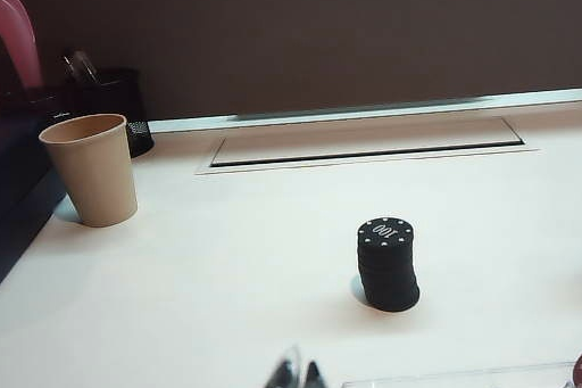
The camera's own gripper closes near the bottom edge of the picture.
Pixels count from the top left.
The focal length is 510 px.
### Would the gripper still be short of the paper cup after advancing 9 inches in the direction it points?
Yep.

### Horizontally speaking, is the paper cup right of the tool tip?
Nope.

